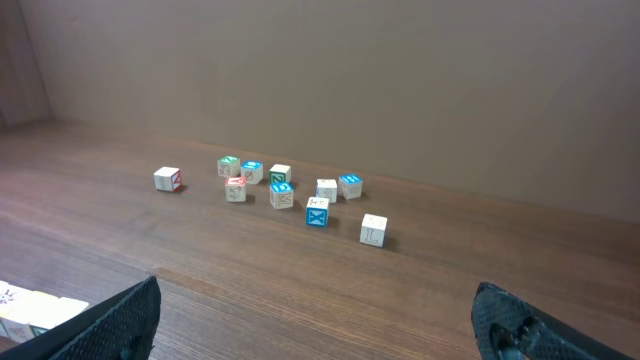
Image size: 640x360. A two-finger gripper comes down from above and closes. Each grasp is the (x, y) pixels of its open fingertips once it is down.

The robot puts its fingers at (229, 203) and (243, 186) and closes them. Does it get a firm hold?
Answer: Yes

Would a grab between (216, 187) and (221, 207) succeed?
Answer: No

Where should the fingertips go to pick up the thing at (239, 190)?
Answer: [[218, 192], [255, 192]]

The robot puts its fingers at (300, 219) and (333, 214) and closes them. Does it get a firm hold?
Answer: Yes

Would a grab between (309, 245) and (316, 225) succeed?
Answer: No

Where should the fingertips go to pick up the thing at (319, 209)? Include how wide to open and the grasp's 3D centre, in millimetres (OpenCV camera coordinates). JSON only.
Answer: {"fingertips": [[300, 214], [335, 218]], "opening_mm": 51, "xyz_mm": [2, 55, 474]}

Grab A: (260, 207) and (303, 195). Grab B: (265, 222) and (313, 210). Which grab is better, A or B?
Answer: A

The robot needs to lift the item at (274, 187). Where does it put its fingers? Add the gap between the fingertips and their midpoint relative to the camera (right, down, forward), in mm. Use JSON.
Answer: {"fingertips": [[264, 193], [302, 207]], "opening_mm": 74, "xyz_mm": [-54, 34, 511]}

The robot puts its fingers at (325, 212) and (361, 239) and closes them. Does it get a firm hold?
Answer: No

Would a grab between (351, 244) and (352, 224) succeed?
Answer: No

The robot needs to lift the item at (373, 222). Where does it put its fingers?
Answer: [[353, 231], [391, 239]]

